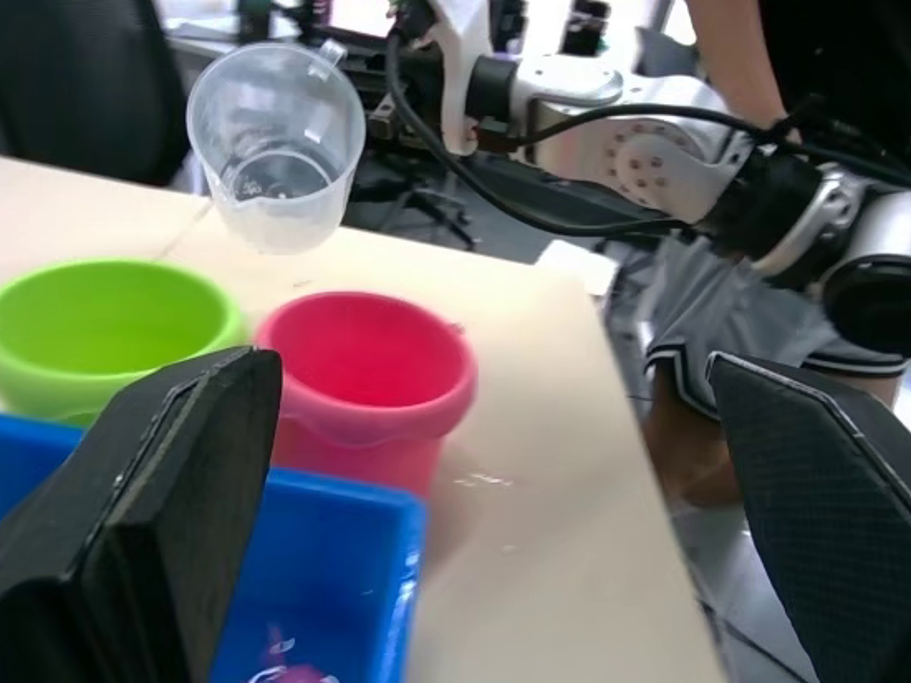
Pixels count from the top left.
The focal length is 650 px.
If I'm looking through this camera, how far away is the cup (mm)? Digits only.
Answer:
371
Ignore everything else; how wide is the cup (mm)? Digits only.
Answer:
93
